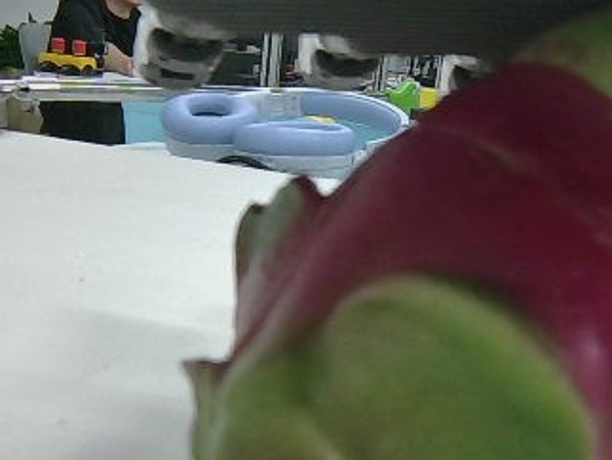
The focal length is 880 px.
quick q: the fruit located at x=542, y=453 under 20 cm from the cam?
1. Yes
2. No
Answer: 1.
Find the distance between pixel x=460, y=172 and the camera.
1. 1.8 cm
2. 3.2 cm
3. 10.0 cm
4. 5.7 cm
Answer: 3.
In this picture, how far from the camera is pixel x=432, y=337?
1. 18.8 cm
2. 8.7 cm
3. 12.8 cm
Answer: 2.
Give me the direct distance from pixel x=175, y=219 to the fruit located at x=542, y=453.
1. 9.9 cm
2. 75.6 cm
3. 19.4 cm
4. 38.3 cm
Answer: 4.
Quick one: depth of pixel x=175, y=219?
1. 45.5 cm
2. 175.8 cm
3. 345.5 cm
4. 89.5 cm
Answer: 1.
